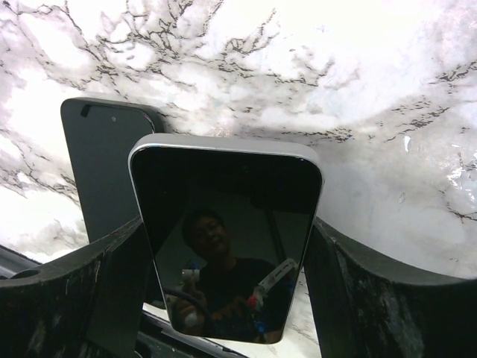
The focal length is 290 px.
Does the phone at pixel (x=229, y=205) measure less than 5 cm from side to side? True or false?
False
